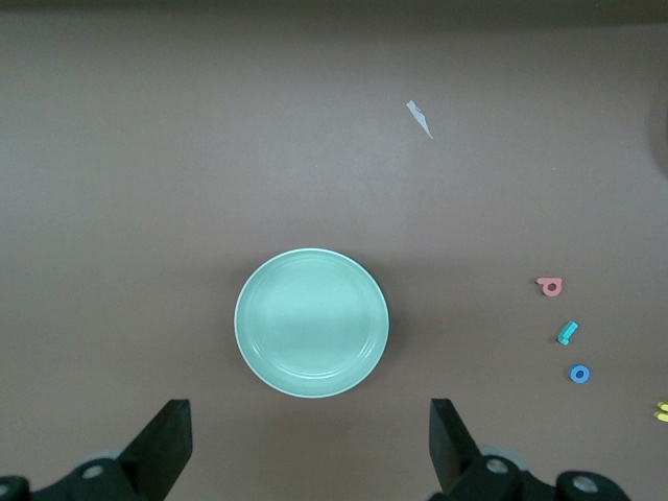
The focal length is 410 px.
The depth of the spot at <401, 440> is 22.2 inches.
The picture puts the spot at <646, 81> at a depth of 19.6 inches.
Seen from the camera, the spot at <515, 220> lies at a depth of 20.5 inches.
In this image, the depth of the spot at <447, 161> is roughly 20.2 inches.
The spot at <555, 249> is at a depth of 20.7 inches.
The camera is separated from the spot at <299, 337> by 21.4 inches.
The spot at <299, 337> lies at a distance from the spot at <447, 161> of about 11.8 inches.
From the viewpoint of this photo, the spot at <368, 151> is 20.3 inches away.
